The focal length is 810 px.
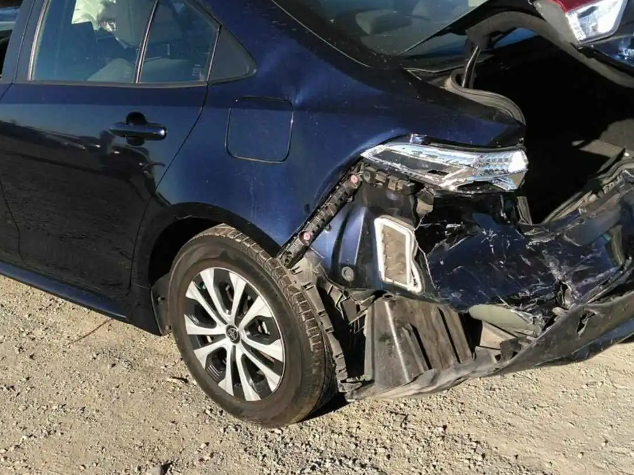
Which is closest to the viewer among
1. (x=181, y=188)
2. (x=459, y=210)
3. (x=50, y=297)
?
(x=459, y=210)

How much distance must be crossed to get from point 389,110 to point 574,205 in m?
0.89

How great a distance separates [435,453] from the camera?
9.60ft

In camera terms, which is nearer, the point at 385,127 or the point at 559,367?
the point at 385,127

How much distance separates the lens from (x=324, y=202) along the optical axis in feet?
8.45

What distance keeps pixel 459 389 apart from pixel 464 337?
24.5 inches

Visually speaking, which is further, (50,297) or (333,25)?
(50,297)

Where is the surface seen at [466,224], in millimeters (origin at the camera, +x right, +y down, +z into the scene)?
(452, -41, 2486)

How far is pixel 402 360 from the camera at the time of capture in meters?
2.69

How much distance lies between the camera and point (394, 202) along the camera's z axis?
97.0 inches

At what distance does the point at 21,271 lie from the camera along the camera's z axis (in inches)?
153

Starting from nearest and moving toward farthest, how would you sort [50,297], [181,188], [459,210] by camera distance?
[459,210] → [181,188] → [50,297]

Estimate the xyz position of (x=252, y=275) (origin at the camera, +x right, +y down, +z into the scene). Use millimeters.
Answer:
(-225, 131, 2824)

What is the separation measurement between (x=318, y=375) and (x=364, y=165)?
0.78m

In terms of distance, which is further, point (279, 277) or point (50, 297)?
point (50, 297)

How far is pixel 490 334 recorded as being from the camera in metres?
2.72

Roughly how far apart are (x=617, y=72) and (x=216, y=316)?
1630 mm

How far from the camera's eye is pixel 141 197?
3.09 metres

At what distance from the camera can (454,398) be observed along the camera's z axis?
10.6ft

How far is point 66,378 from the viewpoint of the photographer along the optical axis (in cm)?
358

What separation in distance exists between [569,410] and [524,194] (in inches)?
37.2

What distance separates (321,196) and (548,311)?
2.58 feet

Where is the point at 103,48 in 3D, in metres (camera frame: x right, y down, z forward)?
(-0.89, -0.79, 3.36)
